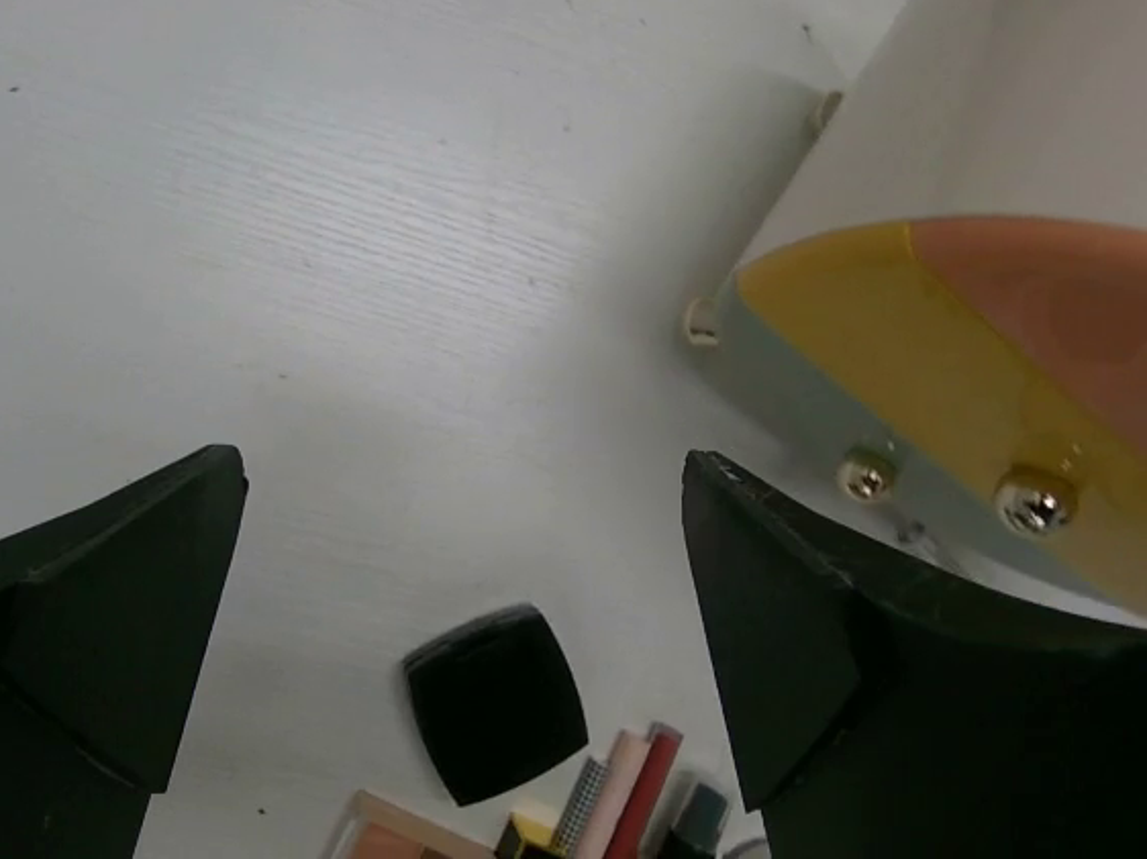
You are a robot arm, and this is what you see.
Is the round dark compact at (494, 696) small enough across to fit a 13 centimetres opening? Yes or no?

Yes

